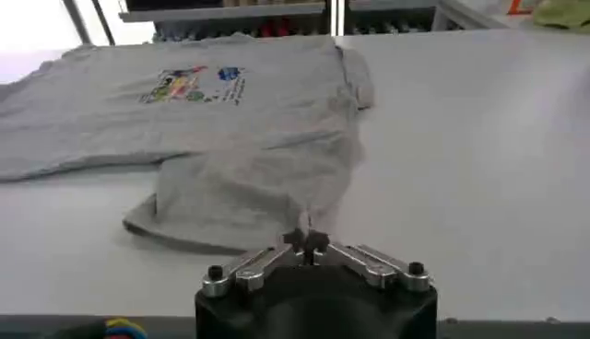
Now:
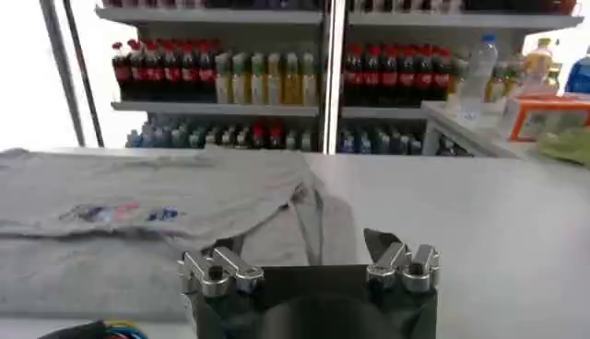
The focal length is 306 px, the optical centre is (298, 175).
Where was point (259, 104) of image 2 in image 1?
[264, 4]
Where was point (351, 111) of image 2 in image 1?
[359, 3]
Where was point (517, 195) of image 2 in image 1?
[493, 55]
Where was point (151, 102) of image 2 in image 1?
[157, 10]
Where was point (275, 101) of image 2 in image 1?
[279, 0]
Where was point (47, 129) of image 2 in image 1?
[59, 50]
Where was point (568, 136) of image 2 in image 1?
[559, 0]
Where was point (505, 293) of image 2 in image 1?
[454, 111]
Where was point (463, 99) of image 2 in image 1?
out of view
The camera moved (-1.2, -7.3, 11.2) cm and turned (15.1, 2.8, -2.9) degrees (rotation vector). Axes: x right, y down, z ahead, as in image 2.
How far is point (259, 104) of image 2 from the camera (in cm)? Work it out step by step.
In image 1: (264, 4)
Lens distortion: small
Without the rotation = (264, 4) rotated by (-15.1, -2.8, 2.9) degrees = (259, 96)
Shift in y = 96 - 104 = -8 px, too small to triangulate
Depth by eye ≈ 130.0 cm
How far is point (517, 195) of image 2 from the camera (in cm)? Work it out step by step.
In image 1: (493, 55)
Lens distortion: small
Without the rotation = (493, 55) rotated by (-15.1, -2.8, 2.9) degrees = (465, 152)
Shift in x = 465 - 517 = -52 px
Pixels from centre = 465 - 298 = 167 px
Depth = (focal length * move right - pixels from centre * move ahead) / shift = (306 * (-1.2) - 167 * 11.2) / (-52) = (-367.2 - 1870.4) / (-52) = -2237.6 / (-52) = 43.0 cm
